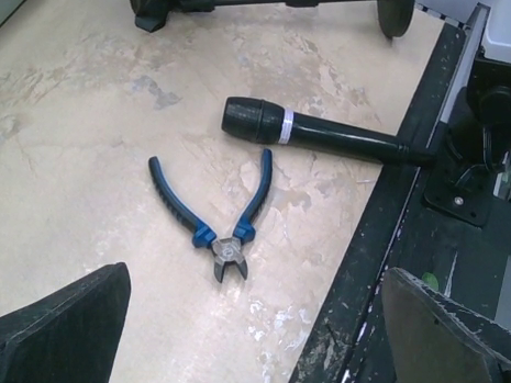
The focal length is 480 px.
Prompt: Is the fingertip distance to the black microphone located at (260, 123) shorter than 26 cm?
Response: No.

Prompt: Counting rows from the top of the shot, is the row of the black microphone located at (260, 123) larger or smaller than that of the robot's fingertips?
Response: Smaller.

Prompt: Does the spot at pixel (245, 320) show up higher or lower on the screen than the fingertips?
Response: Lower.

